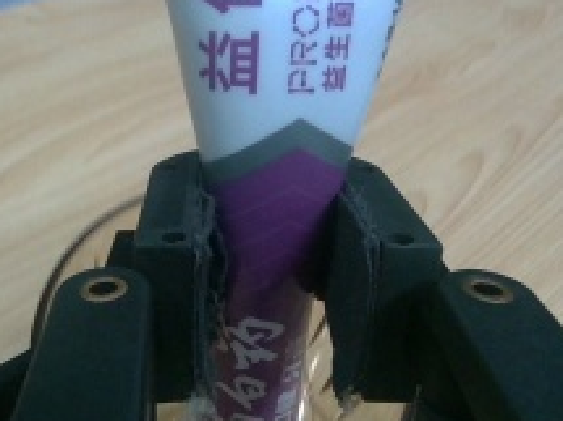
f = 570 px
| camera-to-toothpaste tube at (297, 37) distance | 3.1in |
| spatial distance the toothpaste tube at (297, 37) to pixel (192, 194) | 1.1in |
| pixel (195, 160) distance to camera | 4.0in |
| pixel (192, 194) depth value | 3.5in |
